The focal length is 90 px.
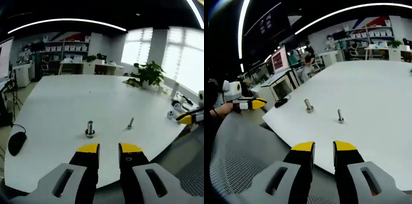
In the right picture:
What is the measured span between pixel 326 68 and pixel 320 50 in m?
5.144

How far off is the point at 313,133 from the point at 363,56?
16.830 ft

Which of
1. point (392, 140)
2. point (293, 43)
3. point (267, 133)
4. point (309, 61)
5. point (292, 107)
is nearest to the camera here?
point (392, 140)

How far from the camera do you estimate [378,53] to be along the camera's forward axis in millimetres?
2977

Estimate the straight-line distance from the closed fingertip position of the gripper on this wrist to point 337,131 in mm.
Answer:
183

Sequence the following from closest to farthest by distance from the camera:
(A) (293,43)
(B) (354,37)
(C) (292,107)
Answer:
(C) (292,107) < (A) (293,43) < (B) (354,37)

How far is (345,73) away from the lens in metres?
0.709

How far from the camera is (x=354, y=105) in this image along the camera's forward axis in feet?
1.178

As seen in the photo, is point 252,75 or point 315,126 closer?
point 315,126

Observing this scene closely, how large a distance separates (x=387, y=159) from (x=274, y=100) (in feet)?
7.526

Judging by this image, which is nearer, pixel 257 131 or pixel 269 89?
pixel 257 131

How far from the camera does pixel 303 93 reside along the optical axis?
672mm

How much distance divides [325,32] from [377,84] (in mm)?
5981

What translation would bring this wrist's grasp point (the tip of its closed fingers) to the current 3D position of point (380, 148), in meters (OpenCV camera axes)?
(0.165, 0.079, 0.040)

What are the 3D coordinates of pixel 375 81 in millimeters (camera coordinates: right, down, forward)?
(405, -131, 441)

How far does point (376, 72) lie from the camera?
1.783 ft

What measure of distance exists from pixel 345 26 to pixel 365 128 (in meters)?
6.137

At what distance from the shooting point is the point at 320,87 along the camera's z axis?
0.651 metres

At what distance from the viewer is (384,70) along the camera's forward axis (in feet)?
1.688

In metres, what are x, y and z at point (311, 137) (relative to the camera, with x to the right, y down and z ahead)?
(0.003, 0.130, 0.312)

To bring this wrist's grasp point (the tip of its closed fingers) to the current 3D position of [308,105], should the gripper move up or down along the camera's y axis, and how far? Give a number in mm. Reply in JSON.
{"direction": "up", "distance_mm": 38}

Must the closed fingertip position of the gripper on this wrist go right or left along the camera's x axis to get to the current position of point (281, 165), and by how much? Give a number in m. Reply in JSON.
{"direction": "left", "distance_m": 0.050}

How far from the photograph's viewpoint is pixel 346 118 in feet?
1.042

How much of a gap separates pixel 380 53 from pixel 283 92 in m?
4.628

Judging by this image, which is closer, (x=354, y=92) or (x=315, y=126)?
(x=315, y=126)

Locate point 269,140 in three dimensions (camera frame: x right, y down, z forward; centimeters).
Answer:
(-16.5, 15.2, 31.2)

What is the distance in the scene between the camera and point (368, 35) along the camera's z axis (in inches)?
124.91
